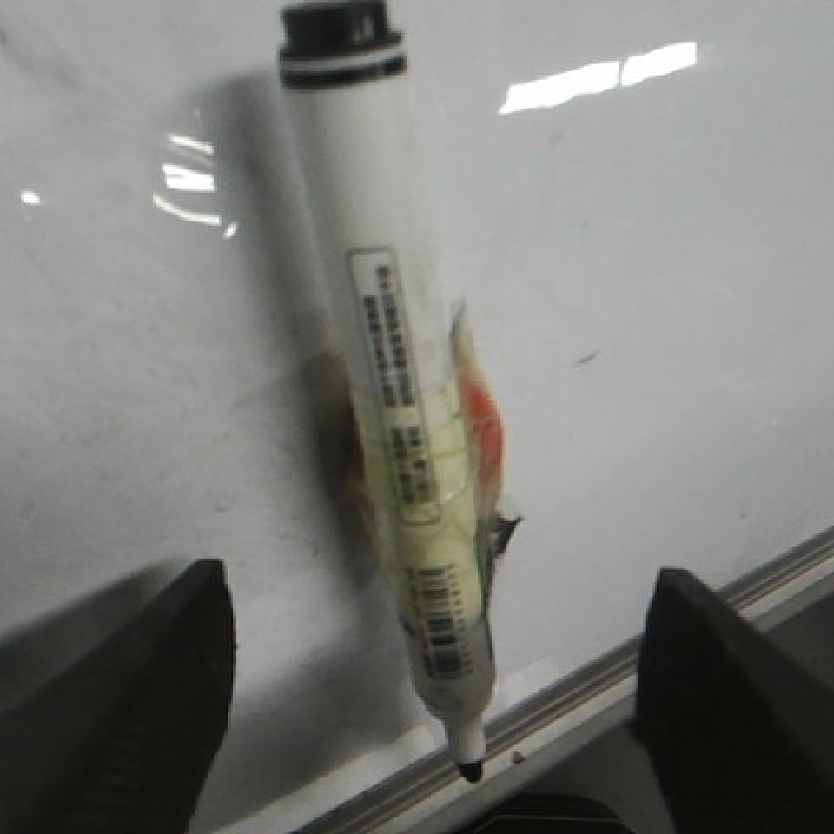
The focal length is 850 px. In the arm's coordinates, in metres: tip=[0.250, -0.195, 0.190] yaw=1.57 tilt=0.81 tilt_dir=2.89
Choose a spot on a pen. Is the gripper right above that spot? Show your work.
Pen: pixel (384, 348)
Going straight down, the gripper lands at: (356, 667)
Gap right in the picture ~ -0.013 m (as if seen from straight overhead; perspective puts the point's pixel right of the landing spot)
Gap up in the picture ~ 0.035 m
Picture right, in the arm's axes = (cos(yaw), sin(yaw)) = (cos(1.57), sin(1.57)) = (0.001, 1.000)
Picture up, in the arm's axes = (-sin(yaw), cos(yaw)) = (-1.000, 0.001)
Move = gap right * picture right + gap up * picture up = -0.013 * (0.001, 1.000) + 0.035 * (-1.000, 0.001) = (-0.035, -0.013) m
Goal = tip + move = (0.250, -0.195) + (-0.035, -0.013) = (0.215, -0.208) m
Length of the move = sqrt((-0.035)**2 + (-0.013)**2) = 0.037 m
Lined up (within 0.02 m)? 0.037 >= 0.02, so no
